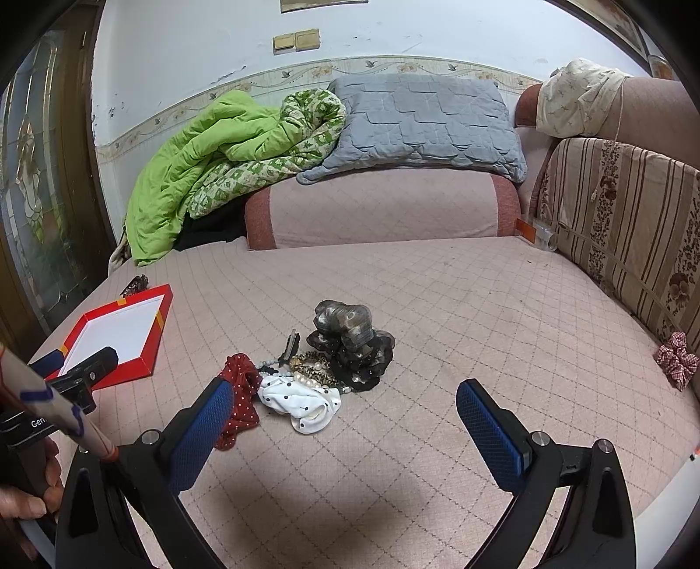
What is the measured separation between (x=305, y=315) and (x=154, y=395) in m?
0.26

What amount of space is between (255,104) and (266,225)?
0.44m

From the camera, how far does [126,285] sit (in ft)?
1.88

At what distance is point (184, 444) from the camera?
62mm

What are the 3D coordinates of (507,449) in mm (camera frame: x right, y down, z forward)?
(49, 44, 61)

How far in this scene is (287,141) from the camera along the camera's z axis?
0.62 m

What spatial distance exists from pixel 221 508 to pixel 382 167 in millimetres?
759

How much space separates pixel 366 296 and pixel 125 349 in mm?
430

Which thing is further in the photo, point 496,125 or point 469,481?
point 496,125

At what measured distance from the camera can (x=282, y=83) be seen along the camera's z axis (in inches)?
27.73

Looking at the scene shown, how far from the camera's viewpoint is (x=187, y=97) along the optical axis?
0.70 m

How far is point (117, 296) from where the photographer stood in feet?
1.74

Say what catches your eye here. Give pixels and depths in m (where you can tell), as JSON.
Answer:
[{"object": "red checked scrunchie", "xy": [676, 359]}, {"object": "white dotted scrunchie", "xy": [300, 401], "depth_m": 0.219}, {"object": "striped cushion", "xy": [630, 219]}, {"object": "black clip", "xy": [291, 344], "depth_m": 0.342}, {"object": "red dotted scrunchie", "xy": [239, 396]}, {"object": "red box", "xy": [118, 335], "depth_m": 0.370}]

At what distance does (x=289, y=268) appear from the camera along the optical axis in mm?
560

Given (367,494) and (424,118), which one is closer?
(367,494)

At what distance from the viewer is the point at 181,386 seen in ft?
0.95

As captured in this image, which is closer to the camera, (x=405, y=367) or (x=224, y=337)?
(x=405, y=367)

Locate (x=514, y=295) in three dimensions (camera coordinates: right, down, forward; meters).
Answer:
(0.290, -0.011, 0.397)
